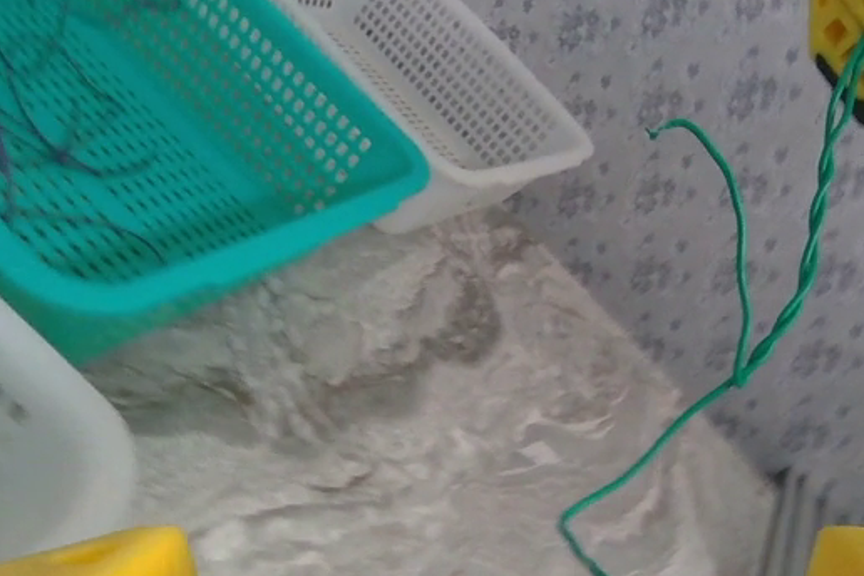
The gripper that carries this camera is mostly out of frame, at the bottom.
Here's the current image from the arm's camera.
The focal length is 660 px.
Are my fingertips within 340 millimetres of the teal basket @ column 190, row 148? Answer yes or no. no
